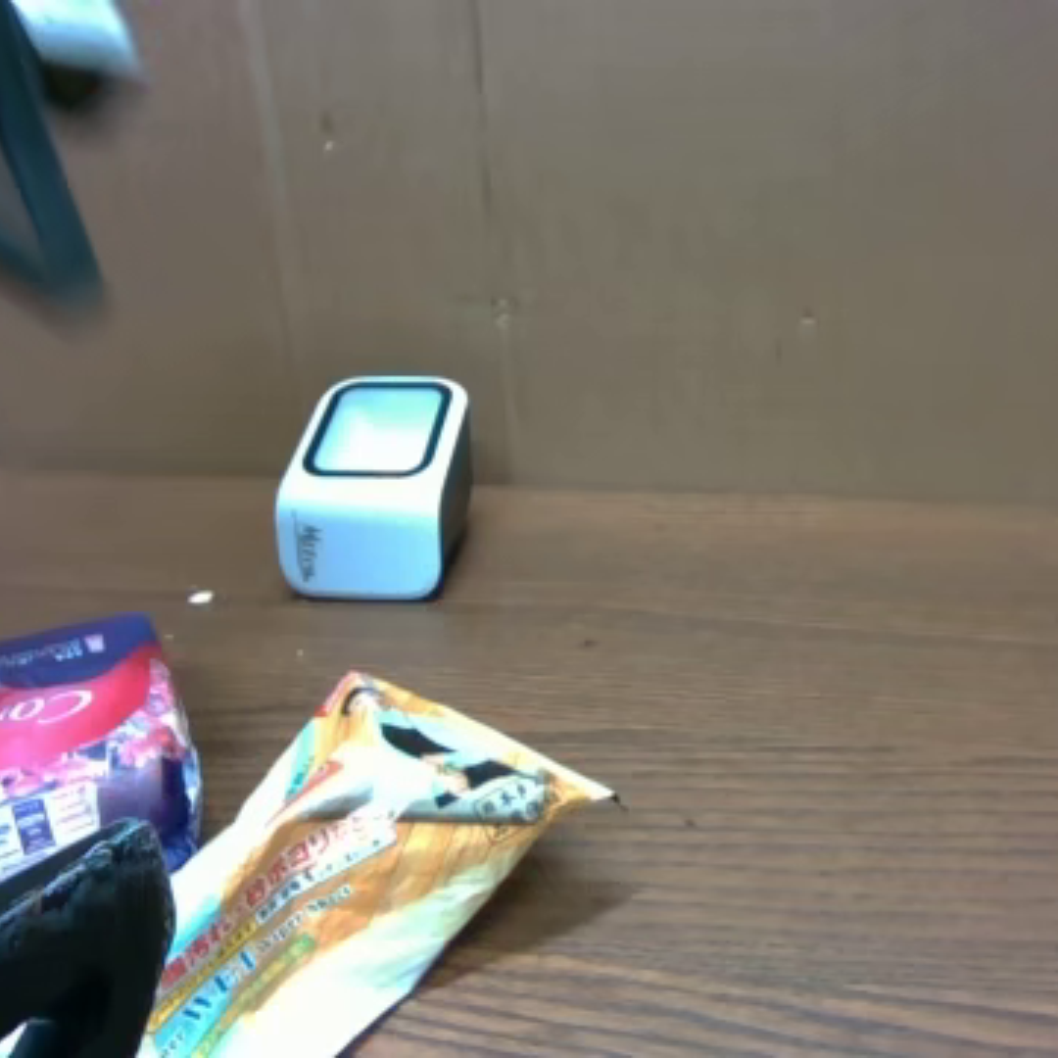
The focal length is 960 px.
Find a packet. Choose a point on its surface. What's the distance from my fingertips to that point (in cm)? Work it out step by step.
Where the fingertips would meet: pixel (621, 875), depth ≈ 9.5 cm
Packet: pixel (401, 806), depth ≈ 28.5 cm
Ahead = object depth − fingertip depth = 28.5 − 9.5 = 19.0 cm
Right of the fingertips ≈ -6.6 cm
Down from the fingertips ≈ 5.0 cm
Straight-line distance = √(ahead² + right² + down²) = √(19.0² + (-6.6)² + 5.0²) = 20.7 cm
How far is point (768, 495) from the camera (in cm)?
63.5
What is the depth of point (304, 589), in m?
0.514
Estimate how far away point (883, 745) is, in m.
0.398
